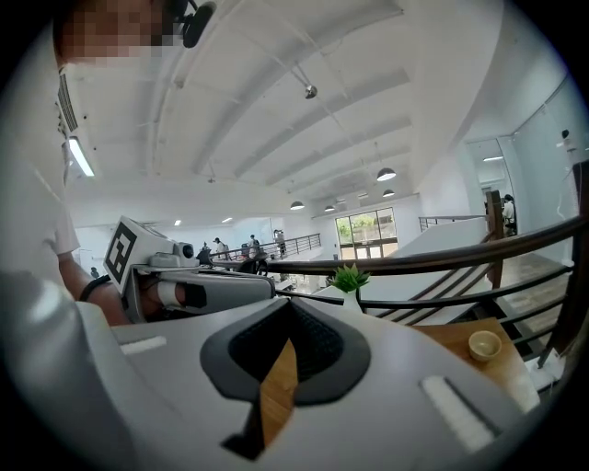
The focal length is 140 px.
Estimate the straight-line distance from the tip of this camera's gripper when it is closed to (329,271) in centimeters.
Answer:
70.6

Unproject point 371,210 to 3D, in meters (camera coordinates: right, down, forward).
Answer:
(4.076, -0.994, 6.559)

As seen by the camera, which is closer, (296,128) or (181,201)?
(296,128)

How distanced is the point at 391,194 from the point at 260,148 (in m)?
5.736

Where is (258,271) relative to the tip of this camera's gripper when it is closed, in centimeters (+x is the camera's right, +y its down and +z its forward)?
(-20.8, 21.8, 75.5)

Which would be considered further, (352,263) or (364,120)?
(364,120)

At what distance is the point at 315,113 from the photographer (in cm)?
274.9

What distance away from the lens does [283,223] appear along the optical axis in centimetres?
652.5

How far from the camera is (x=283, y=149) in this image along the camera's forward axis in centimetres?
399.9

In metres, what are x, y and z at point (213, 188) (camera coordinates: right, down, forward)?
(-3.037, -1.604, 4.881)

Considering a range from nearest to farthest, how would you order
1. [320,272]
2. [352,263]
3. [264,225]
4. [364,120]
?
[352,263] → [320,272] → [364,120] → [264,225]

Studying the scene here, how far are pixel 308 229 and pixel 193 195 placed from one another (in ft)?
17.373

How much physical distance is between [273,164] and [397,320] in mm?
5336

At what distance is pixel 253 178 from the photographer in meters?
5.370

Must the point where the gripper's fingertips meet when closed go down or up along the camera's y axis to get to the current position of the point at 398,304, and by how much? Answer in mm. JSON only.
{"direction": "down", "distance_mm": 315}

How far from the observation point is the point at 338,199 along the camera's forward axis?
6.853 m

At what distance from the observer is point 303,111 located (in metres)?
2.675

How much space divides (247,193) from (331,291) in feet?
16.257

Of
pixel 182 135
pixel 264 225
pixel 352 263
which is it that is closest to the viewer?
pixel 352 263

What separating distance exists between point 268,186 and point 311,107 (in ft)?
12.115

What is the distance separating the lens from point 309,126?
9.683ft

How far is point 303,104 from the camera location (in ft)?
8.039

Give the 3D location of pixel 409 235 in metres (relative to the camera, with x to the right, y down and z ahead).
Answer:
(5.967, 0.277, 5.817)

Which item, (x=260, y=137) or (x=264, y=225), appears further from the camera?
(x=264, y=225)

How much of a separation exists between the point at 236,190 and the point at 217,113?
135.16 inches

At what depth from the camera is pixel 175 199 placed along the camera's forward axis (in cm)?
419.0

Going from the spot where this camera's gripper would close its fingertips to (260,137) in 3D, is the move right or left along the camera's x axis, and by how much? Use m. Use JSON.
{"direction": "left", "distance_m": 0.830}
